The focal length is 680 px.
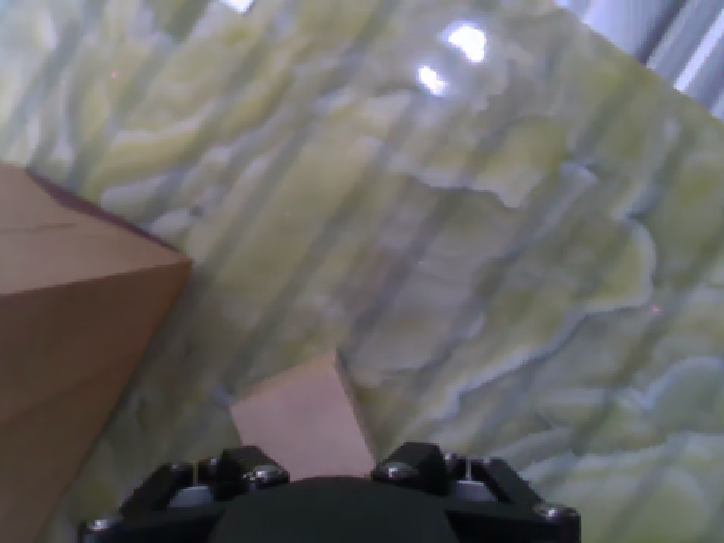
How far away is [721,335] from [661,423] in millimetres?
52

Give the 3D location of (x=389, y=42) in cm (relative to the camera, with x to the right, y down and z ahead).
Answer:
(1.4, -11.2, 33.3)

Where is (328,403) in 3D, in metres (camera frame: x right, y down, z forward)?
(-0.014, 0.055, 0.284)

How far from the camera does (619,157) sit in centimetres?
33.6

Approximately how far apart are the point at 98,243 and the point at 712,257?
0.925 feet

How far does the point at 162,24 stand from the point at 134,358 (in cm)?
16.1

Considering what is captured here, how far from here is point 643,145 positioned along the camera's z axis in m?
0.336

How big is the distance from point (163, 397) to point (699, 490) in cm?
26.5

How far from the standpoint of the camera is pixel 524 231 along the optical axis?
33.5cm

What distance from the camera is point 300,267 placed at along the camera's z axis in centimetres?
33.3

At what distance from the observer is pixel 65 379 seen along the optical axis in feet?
0.765

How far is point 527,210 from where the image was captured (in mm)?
335

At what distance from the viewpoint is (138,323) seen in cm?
28.7

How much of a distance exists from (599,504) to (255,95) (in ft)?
0.854

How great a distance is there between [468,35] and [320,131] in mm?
86

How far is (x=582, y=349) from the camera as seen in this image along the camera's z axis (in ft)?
1.103

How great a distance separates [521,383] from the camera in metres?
0.336

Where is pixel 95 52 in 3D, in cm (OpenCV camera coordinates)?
(-13.0, -10.7, 32.9)
